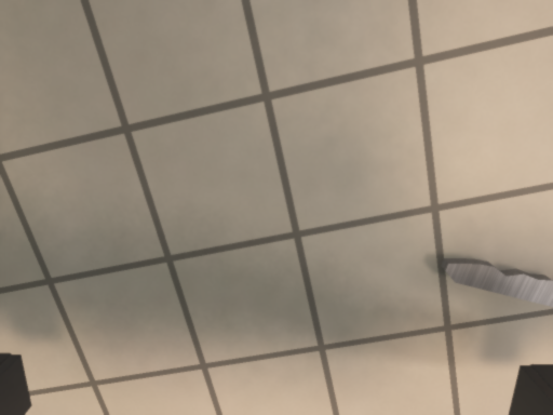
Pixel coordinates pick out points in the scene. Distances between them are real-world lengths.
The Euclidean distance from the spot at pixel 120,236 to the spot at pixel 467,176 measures 0.077 metres.
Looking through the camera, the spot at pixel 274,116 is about 0.078 metres away.
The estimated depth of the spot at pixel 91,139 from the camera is 0.081 metres.
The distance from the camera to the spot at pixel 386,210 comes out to 0.083 metres.
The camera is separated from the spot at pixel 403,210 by 0.083 metres.
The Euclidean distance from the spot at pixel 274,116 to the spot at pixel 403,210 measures 0.034 metres.
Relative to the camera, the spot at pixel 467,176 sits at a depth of 0.080 metres.
